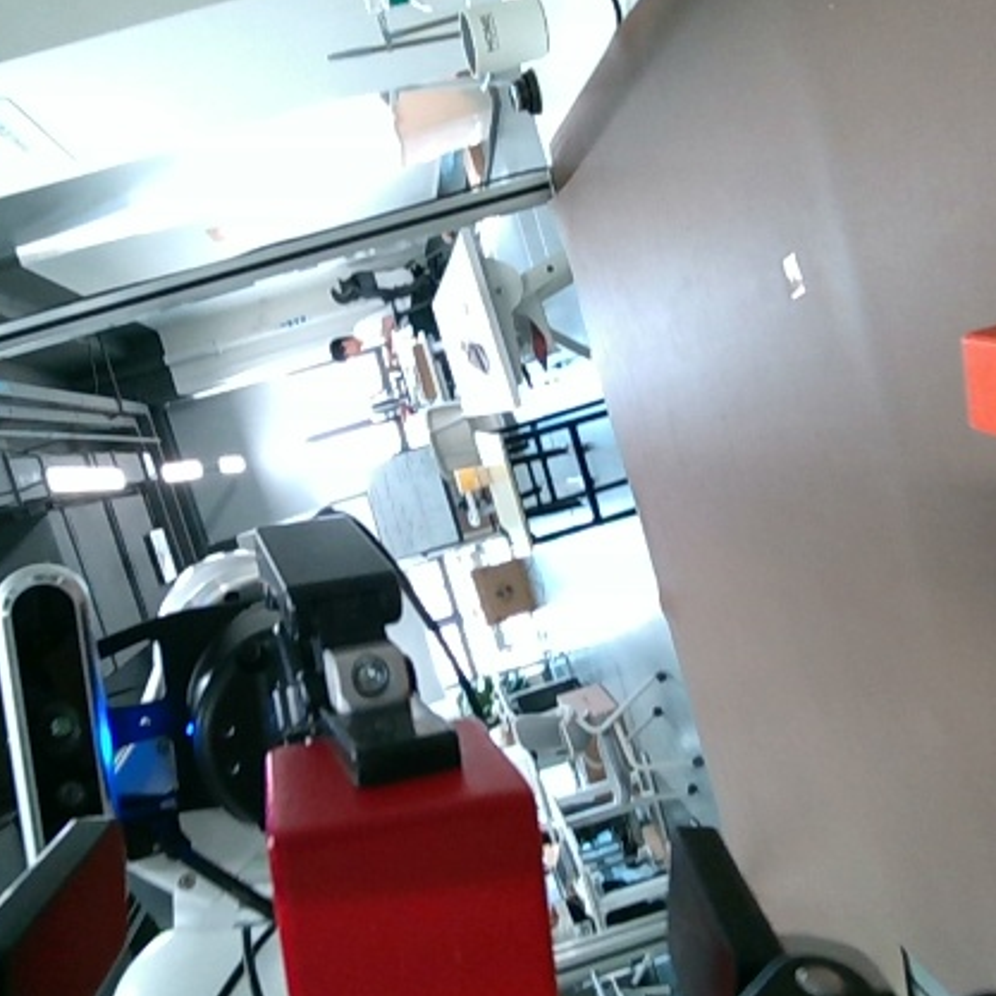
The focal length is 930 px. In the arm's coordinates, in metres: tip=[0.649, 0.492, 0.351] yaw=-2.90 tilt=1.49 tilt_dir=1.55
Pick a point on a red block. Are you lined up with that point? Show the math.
Red block: at (409, 901)
Spot straight below the gripper: (432, 838)
Error right in the image ~ 0.009 m (as if seen from straight overhead; perspective puts the point's pixel left of the landing spot)
Error up in the image ~ 0.002 m
Image right, in the arm's axes = (cos(yaw), sin(yaw)) = (cos(-2.90), sin(-2.90)) = (-0.971, -0.239)
Image up, in the arm's axes = (-sin(yaw), cos(yaw)) = (0.239, -0.971)
Move = error right * image right + error up * image up = 0.009 * (-0.971, -0.239) + 0.002 * (0.239, -0.971) = (-0.008, -0.004) m
Goal = tip + move = (0.649, 0.492) + (-0.008, -0.004) = (0.641, 0.488) m
Distance to move = sqrt((-0.008)**2 + (-0.004)**2) = 0.009 m
Lined up (within 0.02 m)? 0.009 < 0.02, so yes
